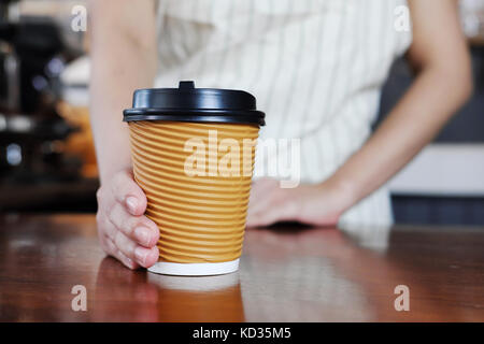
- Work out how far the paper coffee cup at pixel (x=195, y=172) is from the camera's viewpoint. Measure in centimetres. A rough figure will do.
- 53 centimetres
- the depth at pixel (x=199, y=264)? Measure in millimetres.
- 548 millimetres
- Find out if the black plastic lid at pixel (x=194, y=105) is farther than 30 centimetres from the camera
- yes
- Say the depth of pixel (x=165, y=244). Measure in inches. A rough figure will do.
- 22 inches
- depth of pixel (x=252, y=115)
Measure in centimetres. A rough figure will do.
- 54 centimetres
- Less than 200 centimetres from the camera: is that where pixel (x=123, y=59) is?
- yes
